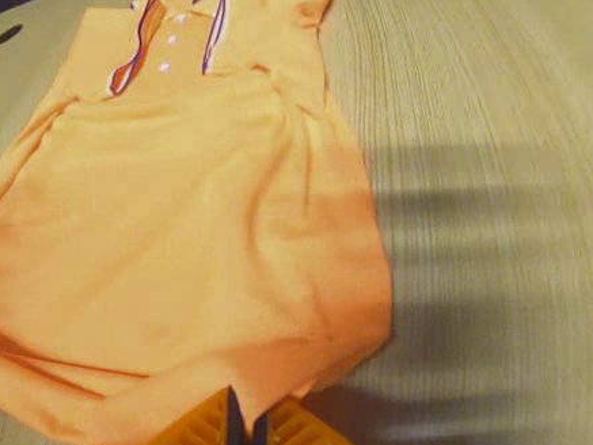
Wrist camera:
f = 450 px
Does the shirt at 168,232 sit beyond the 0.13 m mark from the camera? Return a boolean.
true

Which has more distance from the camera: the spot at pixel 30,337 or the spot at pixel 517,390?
spot at pixel 30,337

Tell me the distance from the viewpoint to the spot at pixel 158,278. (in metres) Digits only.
0.223

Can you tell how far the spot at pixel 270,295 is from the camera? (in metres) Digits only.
0.207

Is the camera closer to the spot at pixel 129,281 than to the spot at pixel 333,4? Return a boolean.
true

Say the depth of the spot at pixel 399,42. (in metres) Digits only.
0.305

